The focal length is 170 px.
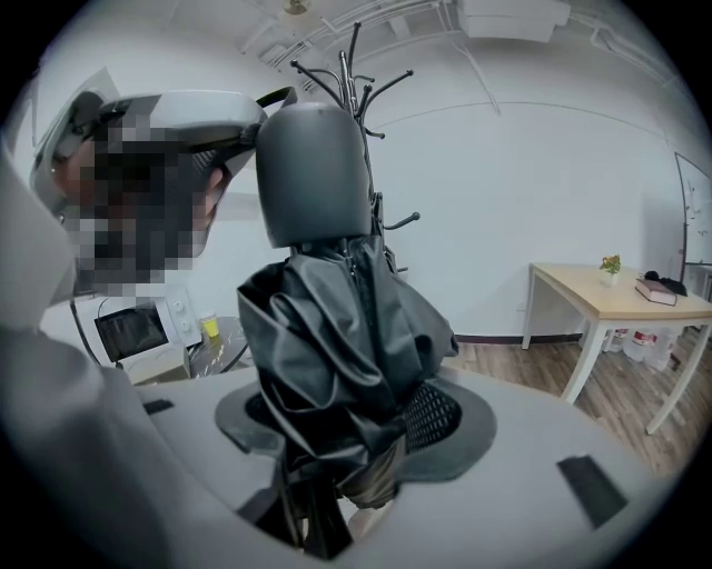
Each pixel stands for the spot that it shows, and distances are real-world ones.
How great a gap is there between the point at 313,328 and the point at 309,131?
9.2cm

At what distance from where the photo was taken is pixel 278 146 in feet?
0.220

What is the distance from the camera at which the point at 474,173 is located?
1.024m

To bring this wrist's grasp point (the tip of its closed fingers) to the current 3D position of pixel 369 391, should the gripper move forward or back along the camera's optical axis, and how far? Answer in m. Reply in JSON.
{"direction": "back", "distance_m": 0.042}

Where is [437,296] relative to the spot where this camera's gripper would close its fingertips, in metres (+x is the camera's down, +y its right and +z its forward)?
(0.096, 0.732, 1.300)

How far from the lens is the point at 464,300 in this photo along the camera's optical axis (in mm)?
1308

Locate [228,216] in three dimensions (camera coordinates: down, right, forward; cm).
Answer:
(-44.9, -90.5, 98.3)

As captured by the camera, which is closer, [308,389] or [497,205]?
[308,389]

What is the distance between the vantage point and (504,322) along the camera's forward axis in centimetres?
117.4

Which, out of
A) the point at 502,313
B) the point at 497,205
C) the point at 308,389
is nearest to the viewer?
the point at 308,389

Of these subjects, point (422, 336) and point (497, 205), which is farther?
point (497, 205)

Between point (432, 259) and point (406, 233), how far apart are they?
312mm

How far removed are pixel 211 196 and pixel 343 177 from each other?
0.293 ft

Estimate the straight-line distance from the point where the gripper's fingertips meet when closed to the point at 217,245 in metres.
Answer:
1.279

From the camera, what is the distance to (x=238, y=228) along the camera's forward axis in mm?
1056

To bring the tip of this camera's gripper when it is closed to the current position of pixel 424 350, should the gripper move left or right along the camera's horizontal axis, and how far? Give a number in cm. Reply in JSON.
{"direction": "right", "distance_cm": 4.0}

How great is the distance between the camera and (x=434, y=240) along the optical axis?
4.300ft

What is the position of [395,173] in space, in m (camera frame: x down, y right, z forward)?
(-0.932, 0.345, 1.320)

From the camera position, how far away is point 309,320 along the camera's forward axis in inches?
2.56

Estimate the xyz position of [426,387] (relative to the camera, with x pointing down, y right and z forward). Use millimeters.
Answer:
(54, 35, 72)

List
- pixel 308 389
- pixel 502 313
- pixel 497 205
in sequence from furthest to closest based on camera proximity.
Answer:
1. pixel 502 313
2. pixel 497 205
3. pixel 308 389

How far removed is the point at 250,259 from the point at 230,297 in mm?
318

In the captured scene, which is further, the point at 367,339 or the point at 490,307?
the point at 490,307

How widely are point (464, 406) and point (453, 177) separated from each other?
1.550 meters

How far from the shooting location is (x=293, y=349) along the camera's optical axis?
0.208 feet

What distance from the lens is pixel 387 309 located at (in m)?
0.074

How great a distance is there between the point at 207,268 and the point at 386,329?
128.1 cm
